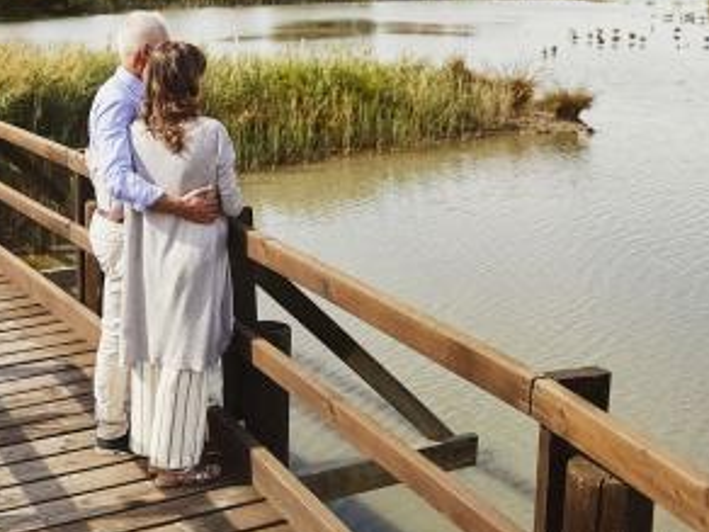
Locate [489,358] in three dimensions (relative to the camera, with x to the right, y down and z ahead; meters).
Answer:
(0.37, 0.26, 2.94)

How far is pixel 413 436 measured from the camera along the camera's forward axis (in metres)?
7.75

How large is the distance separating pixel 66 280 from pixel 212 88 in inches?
376

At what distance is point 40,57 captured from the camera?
1622cm

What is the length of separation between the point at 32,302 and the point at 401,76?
47.6 ft

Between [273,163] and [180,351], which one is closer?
[180,351]

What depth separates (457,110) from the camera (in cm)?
2041

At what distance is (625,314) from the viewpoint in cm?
1031

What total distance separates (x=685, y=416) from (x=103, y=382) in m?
5.25

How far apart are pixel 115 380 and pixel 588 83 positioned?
26564 mm

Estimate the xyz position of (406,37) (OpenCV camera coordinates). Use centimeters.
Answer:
(202, -905, 4085)

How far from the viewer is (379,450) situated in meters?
3.50

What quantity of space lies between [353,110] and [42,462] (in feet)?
50.1

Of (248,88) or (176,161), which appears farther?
(248,88)

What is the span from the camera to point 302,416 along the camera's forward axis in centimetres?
789

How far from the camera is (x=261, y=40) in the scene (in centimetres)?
3644

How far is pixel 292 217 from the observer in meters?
14.3

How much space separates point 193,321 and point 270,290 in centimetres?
44

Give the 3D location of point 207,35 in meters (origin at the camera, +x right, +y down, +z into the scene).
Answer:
(-5.76, -9.04, 39.66)

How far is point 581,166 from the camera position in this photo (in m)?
18.0

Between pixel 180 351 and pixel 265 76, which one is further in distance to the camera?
pixel 265 76
